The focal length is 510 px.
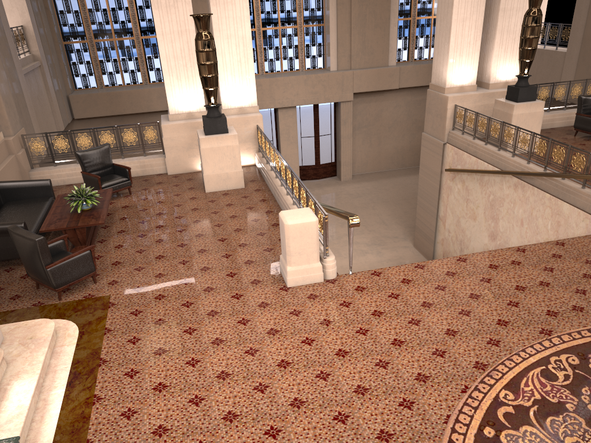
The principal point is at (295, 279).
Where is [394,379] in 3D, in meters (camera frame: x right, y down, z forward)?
(0.88, 0.88, 4.50)

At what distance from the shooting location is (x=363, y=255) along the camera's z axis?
1309 centimetres

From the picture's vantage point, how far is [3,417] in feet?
13.5

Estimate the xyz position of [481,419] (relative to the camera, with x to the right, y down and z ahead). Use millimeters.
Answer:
(1482, 1109, 4050)

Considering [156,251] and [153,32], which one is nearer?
[156,251]

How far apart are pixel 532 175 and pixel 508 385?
16.3 feet

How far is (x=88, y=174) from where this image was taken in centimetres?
869

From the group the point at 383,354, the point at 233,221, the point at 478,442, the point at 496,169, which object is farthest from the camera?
the point at 496,169

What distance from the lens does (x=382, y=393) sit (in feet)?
14.3

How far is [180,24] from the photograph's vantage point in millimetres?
9123

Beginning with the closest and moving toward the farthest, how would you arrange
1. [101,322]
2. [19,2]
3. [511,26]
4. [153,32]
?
[101,322] → [511,26] → [19,2] → [153,32]

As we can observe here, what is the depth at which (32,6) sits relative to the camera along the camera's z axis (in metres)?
12.9

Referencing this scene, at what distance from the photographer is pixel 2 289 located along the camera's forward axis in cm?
630

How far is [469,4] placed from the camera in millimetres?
10102

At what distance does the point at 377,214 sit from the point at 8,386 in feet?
40.7

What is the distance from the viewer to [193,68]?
950 centimetres

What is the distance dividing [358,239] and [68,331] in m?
9.63

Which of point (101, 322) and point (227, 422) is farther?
point (101, 322)

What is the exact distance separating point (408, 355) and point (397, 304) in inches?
35.4

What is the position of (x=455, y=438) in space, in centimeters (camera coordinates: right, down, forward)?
(122, 122, 389)

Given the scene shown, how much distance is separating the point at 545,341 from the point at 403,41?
15.3 metres

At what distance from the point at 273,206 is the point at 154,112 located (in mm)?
9926

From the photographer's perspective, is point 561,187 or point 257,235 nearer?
point 257,235
